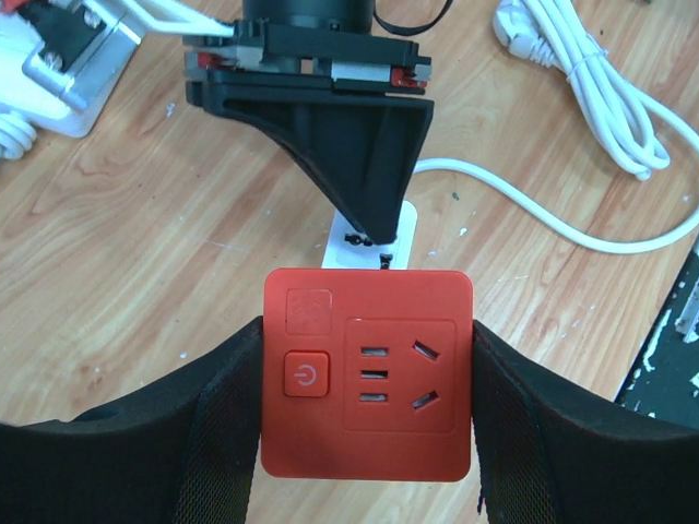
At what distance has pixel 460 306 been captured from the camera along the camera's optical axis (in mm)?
129

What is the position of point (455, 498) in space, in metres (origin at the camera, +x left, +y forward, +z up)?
(-0.063, 0.271, -0.139)

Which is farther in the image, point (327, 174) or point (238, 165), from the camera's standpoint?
point (238, 165)

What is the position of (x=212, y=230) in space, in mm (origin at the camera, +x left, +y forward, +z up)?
(89, 312, 20)

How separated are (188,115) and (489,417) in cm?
29.8

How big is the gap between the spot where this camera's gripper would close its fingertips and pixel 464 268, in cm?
17.3

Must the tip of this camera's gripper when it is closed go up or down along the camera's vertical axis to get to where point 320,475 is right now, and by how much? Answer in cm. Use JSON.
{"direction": "down", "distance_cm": 3.8}

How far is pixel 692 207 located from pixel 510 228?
135 millimetres

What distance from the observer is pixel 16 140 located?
0.999 ft

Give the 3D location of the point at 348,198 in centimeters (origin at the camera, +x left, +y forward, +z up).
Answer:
(0.0, 23.1, 3.1)

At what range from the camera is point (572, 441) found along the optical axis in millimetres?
67

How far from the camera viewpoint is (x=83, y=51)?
16.6 centimetres

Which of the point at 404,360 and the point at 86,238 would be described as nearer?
the point at 404,360

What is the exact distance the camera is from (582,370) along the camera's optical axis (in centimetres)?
29.0

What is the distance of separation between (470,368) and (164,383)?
77 mm

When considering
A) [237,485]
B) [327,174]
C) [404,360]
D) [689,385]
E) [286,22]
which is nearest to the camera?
[237,485]

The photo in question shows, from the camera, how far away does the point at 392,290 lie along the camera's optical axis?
13.0 centimetres

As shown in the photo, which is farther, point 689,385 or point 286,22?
point 689,385

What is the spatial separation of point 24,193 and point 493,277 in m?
0.312

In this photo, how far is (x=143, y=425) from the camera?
6.7 cm

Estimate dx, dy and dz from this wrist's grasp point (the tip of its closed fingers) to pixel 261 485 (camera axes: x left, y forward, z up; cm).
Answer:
(5.7, 12.3, -10.9)

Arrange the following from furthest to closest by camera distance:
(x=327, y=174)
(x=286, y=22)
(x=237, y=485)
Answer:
(x=327, y=174) → (x=286, y=22) → (x=237, y=485)

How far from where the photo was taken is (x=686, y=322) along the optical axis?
0.298 metres

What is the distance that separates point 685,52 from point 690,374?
0.814ft

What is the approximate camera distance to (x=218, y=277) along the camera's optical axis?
303mm

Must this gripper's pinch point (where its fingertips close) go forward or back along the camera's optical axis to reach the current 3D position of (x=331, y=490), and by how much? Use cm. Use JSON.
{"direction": "forward", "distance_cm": 12.2}

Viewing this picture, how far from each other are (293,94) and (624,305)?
0.251 m
